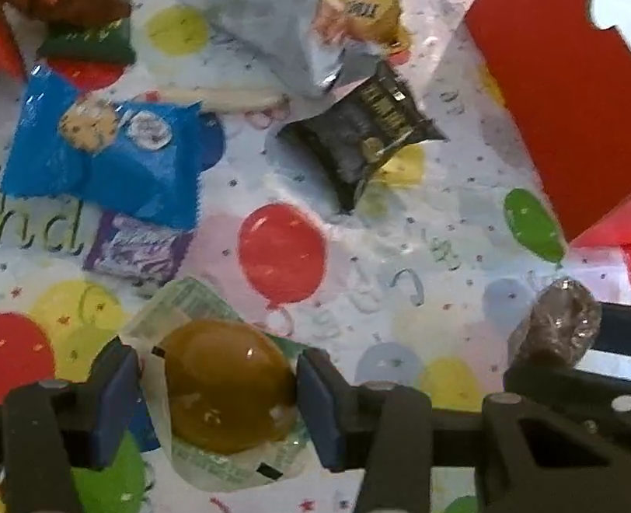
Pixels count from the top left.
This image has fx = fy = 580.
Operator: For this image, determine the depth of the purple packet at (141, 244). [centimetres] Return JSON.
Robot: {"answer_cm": 22.6}
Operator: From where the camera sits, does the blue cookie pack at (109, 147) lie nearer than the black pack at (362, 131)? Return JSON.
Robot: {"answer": true}
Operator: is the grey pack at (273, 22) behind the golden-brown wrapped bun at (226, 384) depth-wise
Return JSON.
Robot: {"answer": true}
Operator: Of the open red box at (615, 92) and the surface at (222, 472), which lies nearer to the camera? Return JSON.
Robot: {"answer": "surface at (222, 472)"}
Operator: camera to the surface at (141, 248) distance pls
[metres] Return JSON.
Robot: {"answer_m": 0.225}
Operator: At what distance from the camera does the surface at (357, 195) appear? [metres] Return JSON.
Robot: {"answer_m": 0.285}
